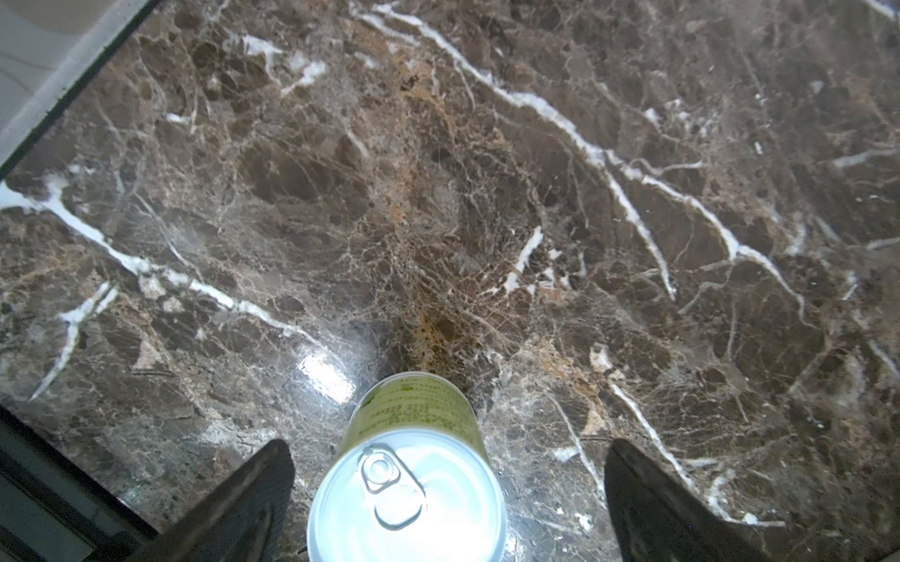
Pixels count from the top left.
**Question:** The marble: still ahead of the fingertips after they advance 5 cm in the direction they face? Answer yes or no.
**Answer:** Yes.

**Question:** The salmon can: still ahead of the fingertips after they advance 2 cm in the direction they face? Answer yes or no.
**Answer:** No.

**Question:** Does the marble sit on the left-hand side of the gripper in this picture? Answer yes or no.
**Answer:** No.

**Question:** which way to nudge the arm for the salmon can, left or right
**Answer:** Left.

